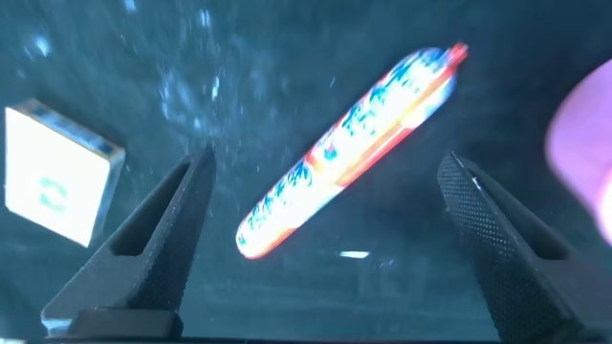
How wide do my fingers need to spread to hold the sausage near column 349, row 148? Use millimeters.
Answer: Approx. 28 mm
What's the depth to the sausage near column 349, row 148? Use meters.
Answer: Approx. 0.149 m
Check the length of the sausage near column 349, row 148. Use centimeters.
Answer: Approx. 17.1 cm
